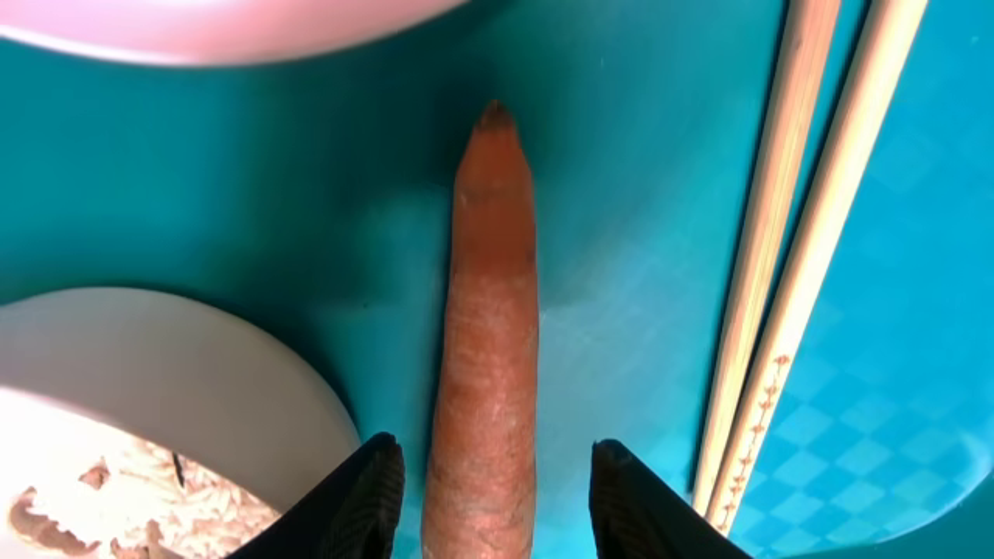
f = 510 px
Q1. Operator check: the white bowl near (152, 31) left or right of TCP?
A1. left

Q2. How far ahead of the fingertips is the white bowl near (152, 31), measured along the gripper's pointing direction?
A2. 0.011 metres

